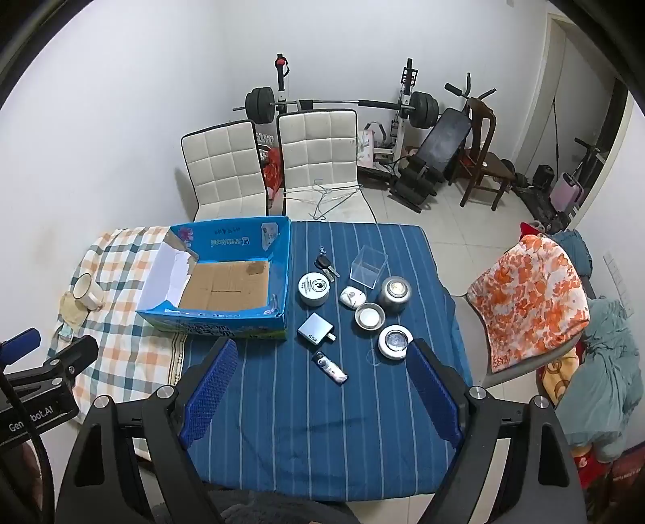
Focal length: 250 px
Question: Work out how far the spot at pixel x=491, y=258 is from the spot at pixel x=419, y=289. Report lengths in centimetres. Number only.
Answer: 142.3

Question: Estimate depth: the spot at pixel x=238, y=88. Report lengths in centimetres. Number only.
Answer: 164.4

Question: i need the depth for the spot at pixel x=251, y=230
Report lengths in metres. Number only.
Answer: 0.577

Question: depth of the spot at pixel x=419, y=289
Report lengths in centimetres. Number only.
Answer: 56.4

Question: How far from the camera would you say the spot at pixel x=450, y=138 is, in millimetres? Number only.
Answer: 1508

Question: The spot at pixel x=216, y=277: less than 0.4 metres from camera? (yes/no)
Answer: No

